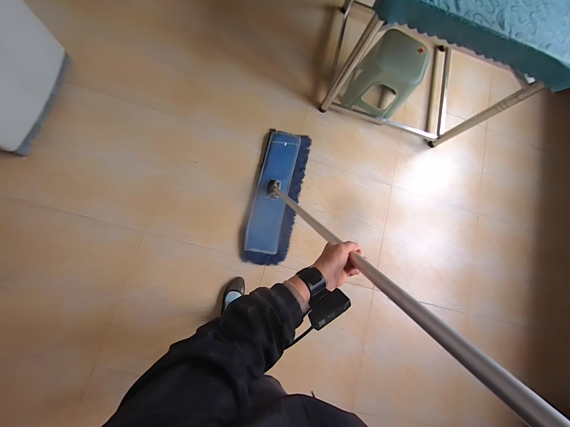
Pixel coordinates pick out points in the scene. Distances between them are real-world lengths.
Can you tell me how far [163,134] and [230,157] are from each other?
1.099 ft

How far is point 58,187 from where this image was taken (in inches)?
46.11

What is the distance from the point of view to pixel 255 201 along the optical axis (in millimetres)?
1237

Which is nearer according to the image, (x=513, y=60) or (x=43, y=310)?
(x=513, y=60)

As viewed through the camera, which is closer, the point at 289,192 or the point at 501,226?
the point at 289,192

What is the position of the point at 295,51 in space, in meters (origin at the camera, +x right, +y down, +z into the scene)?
(0.058, -0.925, 1.400)

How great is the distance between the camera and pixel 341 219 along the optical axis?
137.6 centimetres

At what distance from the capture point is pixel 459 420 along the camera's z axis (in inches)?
59.22

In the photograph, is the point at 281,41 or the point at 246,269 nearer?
the point at 246,269

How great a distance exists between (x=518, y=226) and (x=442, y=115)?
2.941 ft

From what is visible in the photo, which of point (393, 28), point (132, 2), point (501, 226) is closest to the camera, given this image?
point (393, 28)

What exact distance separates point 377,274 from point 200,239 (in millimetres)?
1069

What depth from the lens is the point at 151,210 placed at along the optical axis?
122.8 centimetres

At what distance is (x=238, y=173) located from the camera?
1.316 meters

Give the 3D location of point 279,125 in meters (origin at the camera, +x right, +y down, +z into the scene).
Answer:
(-0.028, -0.485, 1.354)

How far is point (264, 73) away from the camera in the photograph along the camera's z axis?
1.376 m

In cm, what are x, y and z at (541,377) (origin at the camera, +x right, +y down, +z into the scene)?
(158.5, 101.5, 151.6)

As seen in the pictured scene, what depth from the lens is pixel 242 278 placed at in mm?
1211

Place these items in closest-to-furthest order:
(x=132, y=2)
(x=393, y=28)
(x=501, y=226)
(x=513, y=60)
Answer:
(x=513, y=60) < (x=393, y=28) < (x=132, y=2) < (x=501, y=226)

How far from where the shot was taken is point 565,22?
2.689 feet

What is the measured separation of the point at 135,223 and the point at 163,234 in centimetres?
14.1

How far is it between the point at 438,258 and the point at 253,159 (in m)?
1.219

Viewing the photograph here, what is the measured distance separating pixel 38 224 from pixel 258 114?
1236 mm
